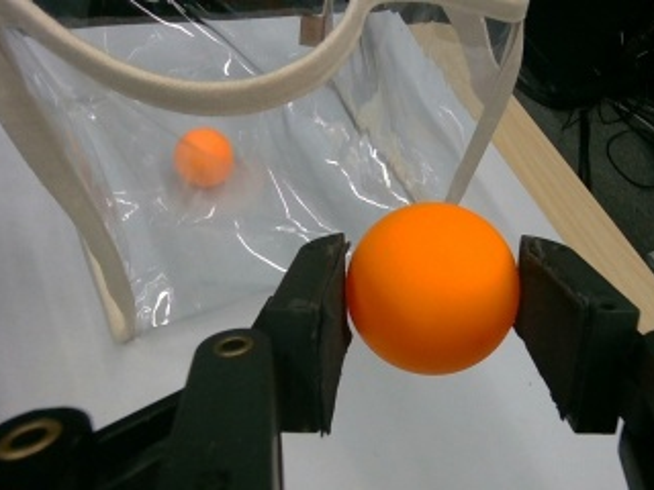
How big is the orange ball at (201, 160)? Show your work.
Actual span ≈ 4.3 cm
Endpoints: (183, 179), (225, 137)
Span in the image = sqrt((225 - 183)^2 + (179 - 137)^2) = 59 px
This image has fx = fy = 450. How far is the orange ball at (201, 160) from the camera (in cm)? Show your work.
Distance from the camera = focal length * actual span / span in the image = 450 * 4.3 / 59 = 32.8 cm
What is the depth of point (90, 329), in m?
0.260
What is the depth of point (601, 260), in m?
0.427
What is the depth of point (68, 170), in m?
0.144
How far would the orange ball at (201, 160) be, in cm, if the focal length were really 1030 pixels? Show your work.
Distance from the camera = focal length * actual span / span in the image = 1030 * 4.3 / 59 = 75.1 cm
